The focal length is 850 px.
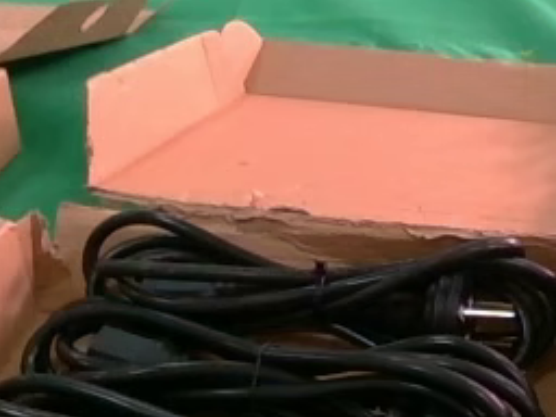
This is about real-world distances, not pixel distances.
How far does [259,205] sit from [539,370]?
14.1 centimetres

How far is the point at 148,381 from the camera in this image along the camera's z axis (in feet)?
1.02

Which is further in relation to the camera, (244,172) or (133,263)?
(244,172)

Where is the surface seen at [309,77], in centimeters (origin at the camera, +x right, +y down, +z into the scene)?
(2.1, -8.3, 54.0)

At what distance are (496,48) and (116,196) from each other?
29.5 centimetres

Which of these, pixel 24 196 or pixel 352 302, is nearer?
pixel 352 302

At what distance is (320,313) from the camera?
325 mm

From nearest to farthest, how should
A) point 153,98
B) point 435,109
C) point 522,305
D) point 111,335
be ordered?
point 522,305 → point 111,335 → point 153,98 → point 435,109

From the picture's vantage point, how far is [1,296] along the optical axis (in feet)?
1.19

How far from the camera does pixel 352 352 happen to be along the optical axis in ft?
0.96

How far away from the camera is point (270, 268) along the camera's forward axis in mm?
336

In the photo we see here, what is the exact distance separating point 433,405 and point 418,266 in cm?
5.2

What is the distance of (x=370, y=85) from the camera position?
522mm

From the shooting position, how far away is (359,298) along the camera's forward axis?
31.7 centimetres

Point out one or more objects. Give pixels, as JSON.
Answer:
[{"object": "cords", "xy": [289, 392]}]

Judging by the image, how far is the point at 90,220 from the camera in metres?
0.39

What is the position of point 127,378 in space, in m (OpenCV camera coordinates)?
(-0.051, 0.059, 0.312)

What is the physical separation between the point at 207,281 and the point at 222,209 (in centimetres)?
4.8
